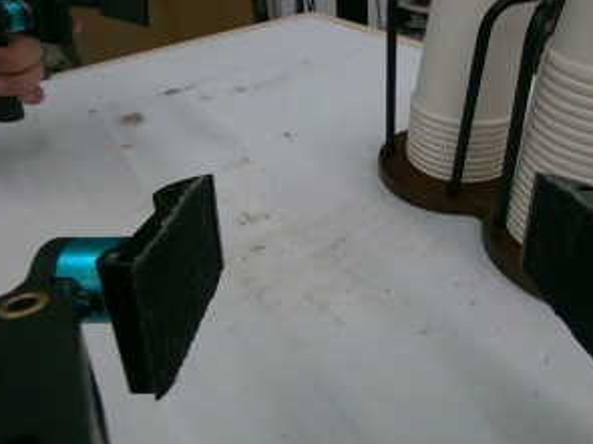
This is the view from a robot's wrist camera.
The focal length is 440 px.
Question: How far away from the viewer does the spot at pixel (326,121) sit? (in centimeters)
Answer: roughly 39.4cm

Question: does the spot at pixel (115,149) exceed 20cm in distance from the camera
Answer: yes

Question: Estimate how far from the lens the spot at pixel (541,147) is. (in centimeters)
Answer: roughly 20.0cm

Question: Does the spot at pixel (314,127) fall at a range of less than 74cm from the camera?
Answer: yes

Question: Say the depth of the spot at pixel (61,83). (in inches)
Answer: roughly 20.6in

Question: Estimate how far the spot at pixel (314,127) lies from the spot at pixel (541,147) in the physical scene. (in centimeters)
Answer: roughly 21.8cm

